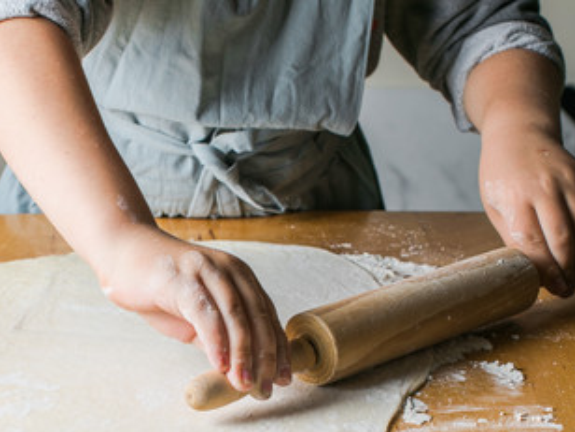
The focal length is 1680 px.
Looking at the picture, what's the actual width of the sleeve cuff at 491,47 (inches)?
3.9

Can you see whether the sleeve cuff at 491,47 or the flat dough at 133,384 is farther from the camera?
sleeve cuff

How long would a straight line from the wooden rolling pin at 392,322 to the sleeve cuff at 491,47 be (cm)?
40.2

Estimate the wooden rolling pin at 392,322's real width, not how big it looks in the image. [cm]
4.8

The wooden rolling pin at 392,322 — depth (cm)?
117.6

